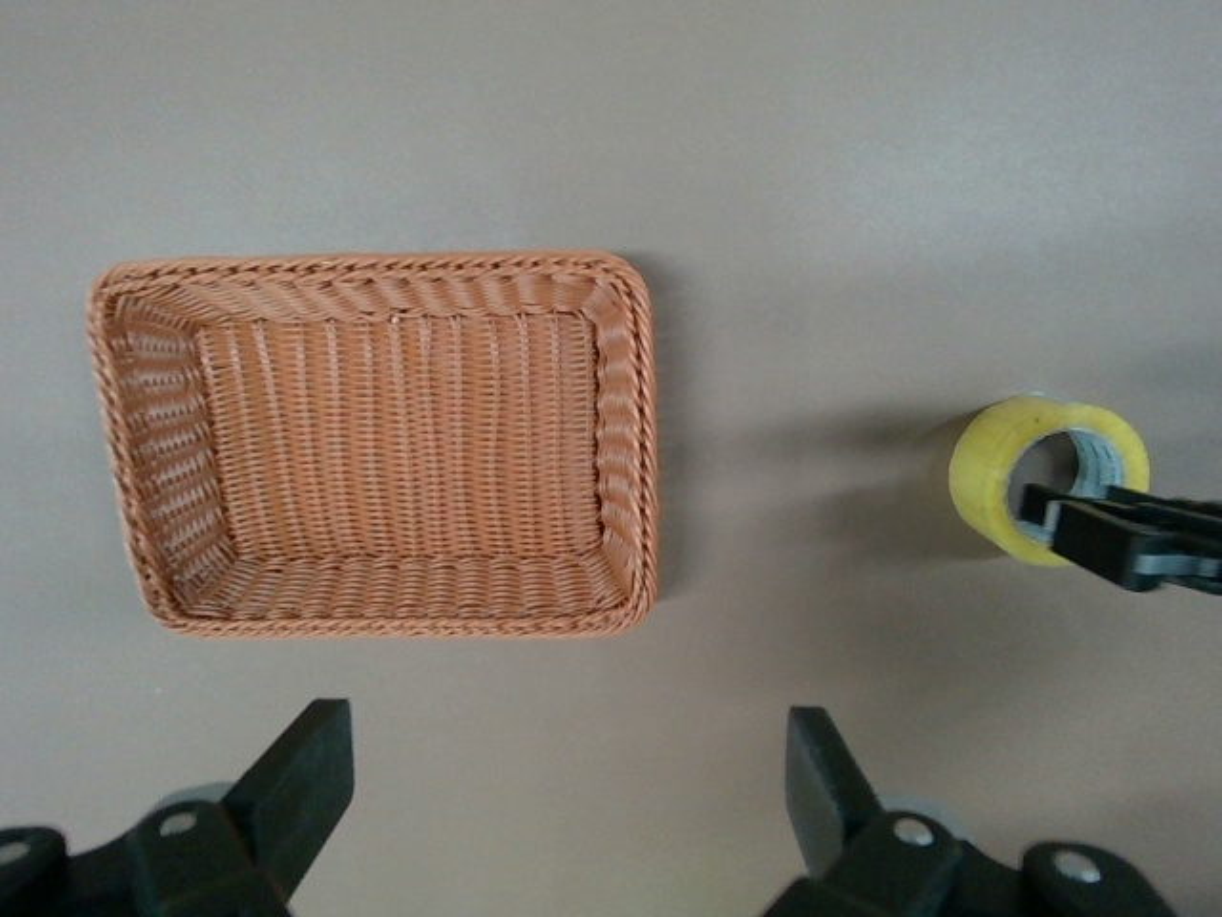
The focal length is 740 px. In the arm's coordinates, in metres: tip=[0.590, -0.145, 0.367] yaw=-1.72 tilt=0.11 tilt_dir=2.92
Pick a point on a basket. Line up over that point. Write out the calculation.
Basket: pixel (640, 461)
Going straight down, the gripper lands at: (605, 458)
Gap right in the picture ≈ 0.022 m
Gap up in the picture ≈ 0.005 m
Picture right, in the arm's axes = (cos(yaw), sin(yaw)) = (cos(-1.72), sin(-1.72)) = (-0.149, -0.989)
Picture up, in the arm's axes = (-sin(yaw), cos(yaw)) = (0.989, -0.149)
Move = gap right × picture right + gap up × picture up = 0.022 × (-0.149, -0.989) + 0.005 × (0.989, -0.149) = (0.002, -0.023) m
Goal = tip + move = (0.590, -0.145) + (0.002, -0.023) = (0.592, -0.168) m
Distance to move = √(0.002² + (-0.023)²) = 0.023 m
Lined up before moving (within 0.02 m)? 0.023 ≥ 0.02, so no
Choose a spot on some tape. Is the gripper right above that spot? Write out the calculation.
Tape: pixel (993, 469)
Going straight down, the gripper lands at: (605, 458)
Gap right in the picture ≈ 0.250 m
Gap up in the picture ≈ -0.005 m
Picture right, in the arm's axes = (cos(yaw), sin(yaw)) = (cos(-1.72), sin(-1.72)) = (-0.149, -0.989)
Picture up, in the arm's axes = (-sin(yaw), cos(yaw)) = (0.989, -0.149)
Move = gap right × picture right + gap up × picture up = 0.250 × (-0.149, -0.989) + (-0.005) × (0.989, -0.149) = (-0.042, -0.247) m
Goal = tip + move = (0.590, -0.145) + (-0.042, -0.247) = (0.548, -0.392) m
Distance to move = √((-0.042)² + (-0.247)²) = 0.251 m
Lined up (within 0.02 m)? 0.251 ≥ 0.02, so no
